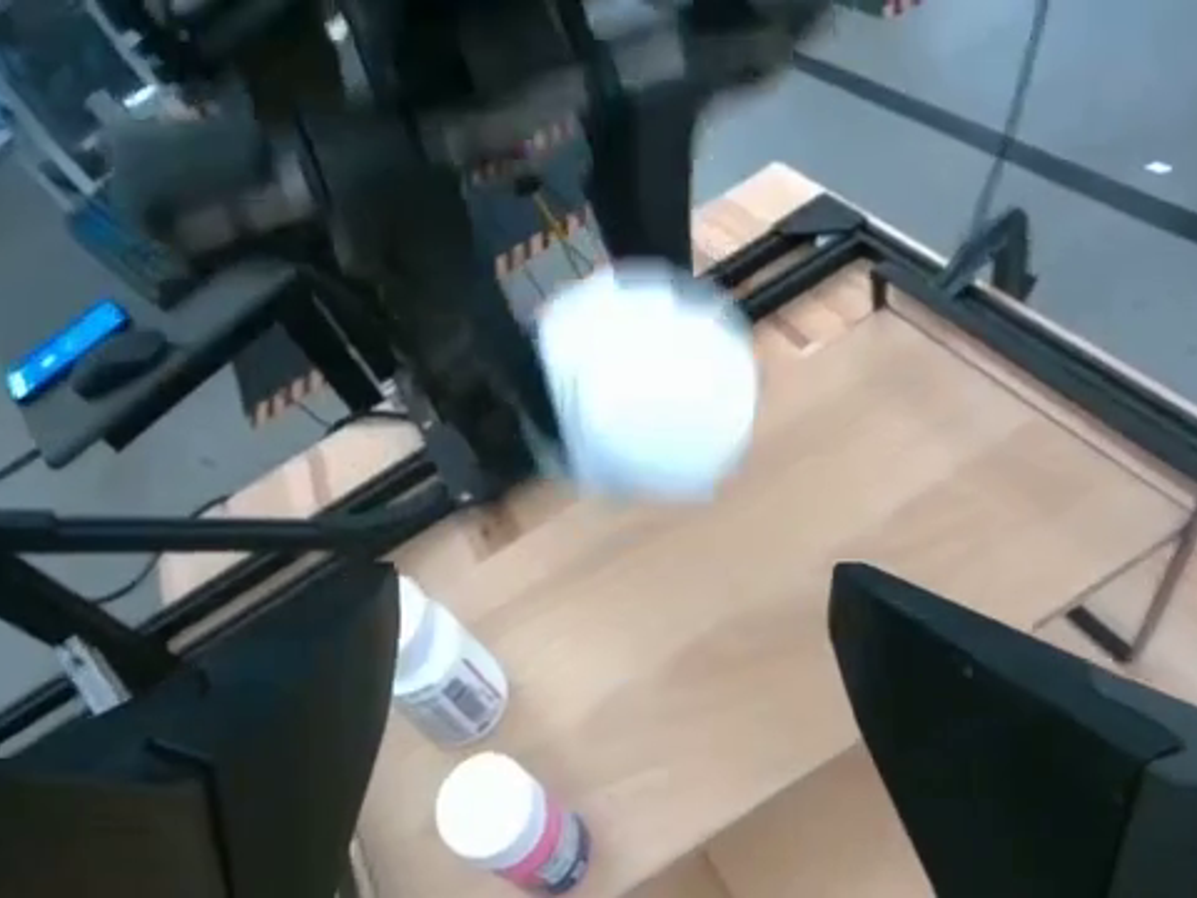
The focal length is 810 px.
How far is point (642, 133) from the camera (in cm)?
19.6
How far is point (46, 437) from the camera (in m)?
0.900
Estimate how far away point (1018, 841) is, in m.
0.071
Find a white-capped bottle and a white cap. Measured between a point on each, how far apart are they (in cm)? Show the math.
White-capped bottle: at (450, 684), depth ≈ 36.7 cm
White cap: at (490, 796), depth ≈ 30.8 cm
Offset across the image ≈ 3.4 cm
Depth offset = 36.7 − 30.8 = 5.9 cm
Total distance = √(offset across the image² + depth offset²) = √(3.4² + 5.9²) = 6.8 cm
